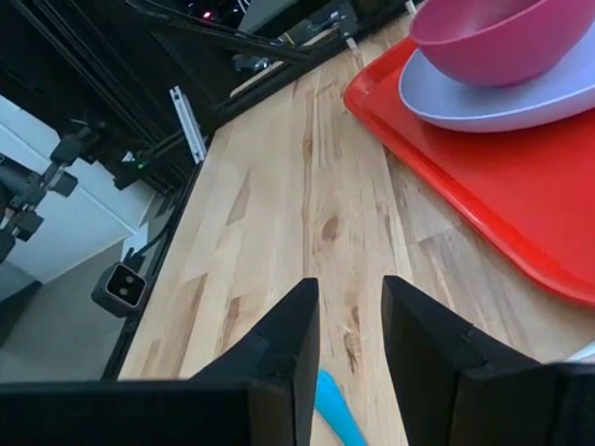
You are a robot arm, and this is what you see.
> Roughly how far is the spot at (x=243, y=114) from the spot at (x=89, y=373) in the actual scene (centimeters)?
188.3 centimeters
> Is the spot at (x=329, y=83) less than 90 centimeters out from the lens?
Yes
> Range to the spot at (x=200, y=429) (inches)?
1.4 inches
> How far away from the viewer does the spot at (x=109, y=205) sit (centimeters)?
299.4 centimeters
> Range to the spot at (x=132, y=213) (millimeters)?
3149 millimeters
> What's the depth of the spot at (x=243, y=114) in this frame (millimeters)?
776 millimeters
